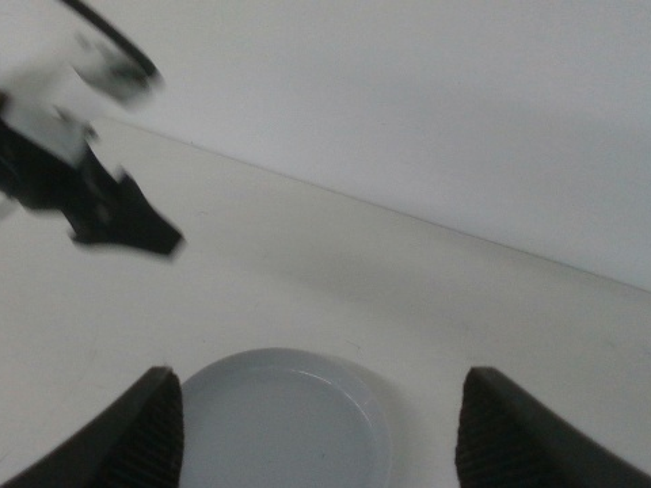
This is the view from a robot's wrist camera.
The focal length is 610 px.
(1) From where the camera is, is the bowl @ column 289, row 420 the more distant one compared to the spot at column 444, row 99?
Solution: no
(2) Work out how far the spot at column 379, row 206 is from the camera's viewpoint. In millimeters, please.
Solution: That's 732 mm.
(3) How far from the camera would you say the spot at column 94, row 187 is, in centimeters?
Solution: That's 36.6 cm.
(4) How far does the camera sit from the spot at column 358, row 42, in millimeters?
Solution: Roughly 649 mm.
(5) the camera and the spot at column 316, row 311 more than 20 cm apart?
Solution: yes
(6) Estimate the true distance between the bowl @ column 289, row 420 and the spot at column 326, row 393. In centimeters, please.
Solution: Close to 4.1 cm.
